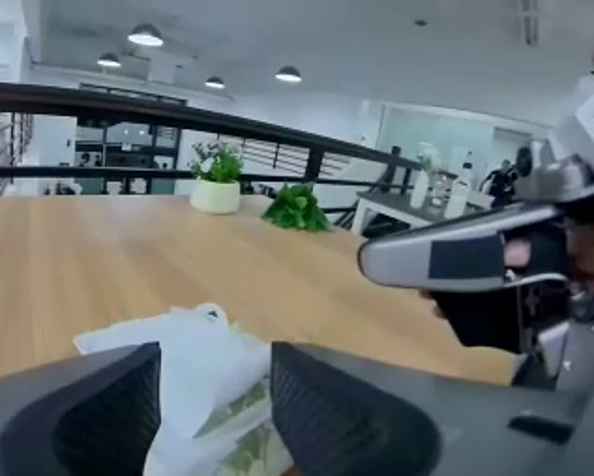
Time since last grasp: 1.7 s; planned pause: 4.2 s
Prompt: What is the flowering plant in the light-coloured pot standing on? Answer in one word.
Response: Table

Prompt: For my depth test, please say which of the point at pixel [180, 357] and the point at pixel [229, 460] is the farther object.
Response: The point at pixel [180, 357].

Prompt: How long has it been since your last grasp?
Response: 1.7 s

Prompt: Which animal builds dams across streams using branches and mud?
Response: The beaver

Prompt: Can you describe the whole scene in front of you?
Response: I'm looking over a wooden table with a crumpled white plastic item between my gripper's dark jaws and another gripper-like device on the right. A potted plant and some green leaves sit toward the far side of the table. Behind a dark railing there is a bright indoor space with hanging lamps and a side table holding bottles.

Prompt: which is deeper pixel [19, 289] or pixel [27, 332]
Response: Pixel [19, 289].

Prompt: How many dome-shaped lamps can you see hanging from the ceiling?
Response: There are four dome-shaped lamps.

